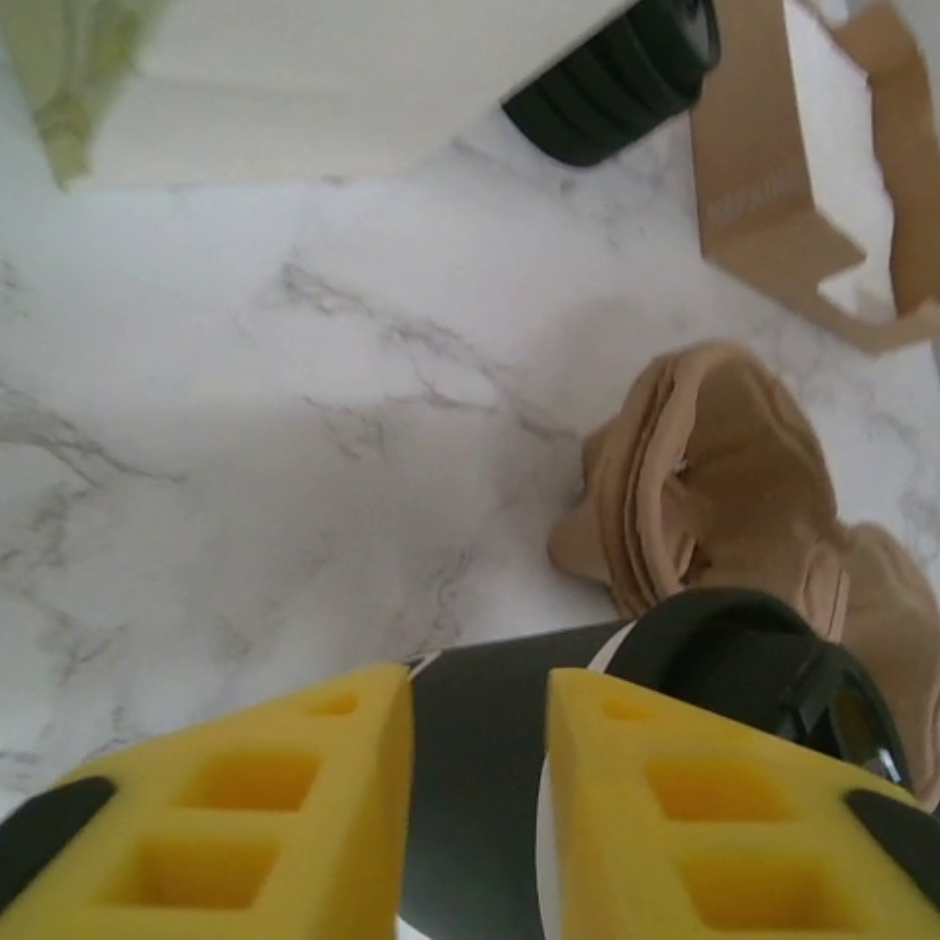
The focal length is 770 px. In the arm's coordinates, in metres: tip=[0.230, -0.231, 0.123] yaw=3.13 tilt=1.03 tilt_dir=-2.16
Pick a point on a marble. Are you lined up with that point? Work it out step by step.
Marble: at (200, 451)
Where the gripper would land if lowered vertically: (155, 694)
Offset right in the image: about 0.003 m
Offset up in the image: about 0.059 m
Image right, in the arm's axes = (cos(yaw), sin(yaw)) = (cos(3.13), sin(3.13)) = (-1.000, 0.012)
Image up, in the arm's axes = (-sin(yaw), cos(yaw)) = (-0.012, -1.000)
Move = offset right * image right + offset up * image up = 0.003 * (-1.000, 0.012) + 0.059 * (-0.012, -1.000) = (-0.004, -0.059) m
New position = tip + move = (0.230, -0.231) + (-0.004, -0.059) = (0.226, -0.290) m
Distance to move = sqrt((-0.004)^2 + (-0.059)^2) = 0.059 m
Lined up (within 0.02 m)? 0.059 >= 0.02, so no
